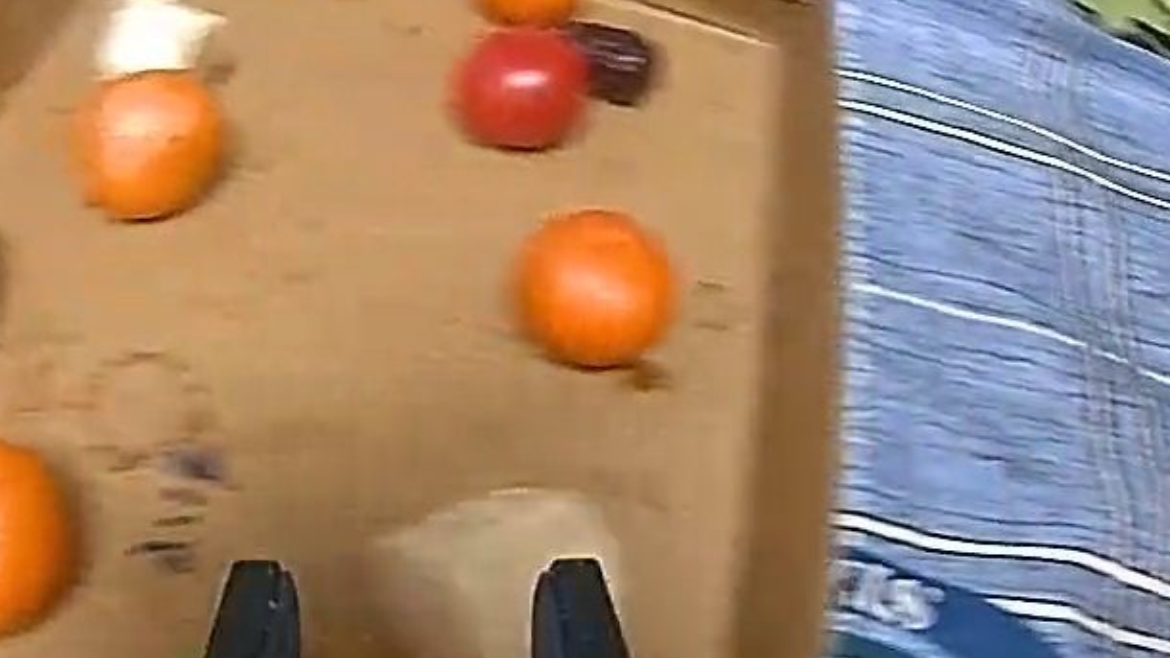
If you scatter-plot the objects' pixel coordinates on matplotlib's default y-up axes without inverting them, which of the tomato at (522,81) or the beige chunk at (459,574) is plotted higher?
the beige chunk
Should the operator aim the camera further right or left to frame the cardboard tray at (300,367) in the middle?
left
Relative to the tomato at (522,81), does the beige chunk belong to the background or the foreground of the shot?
the foreground
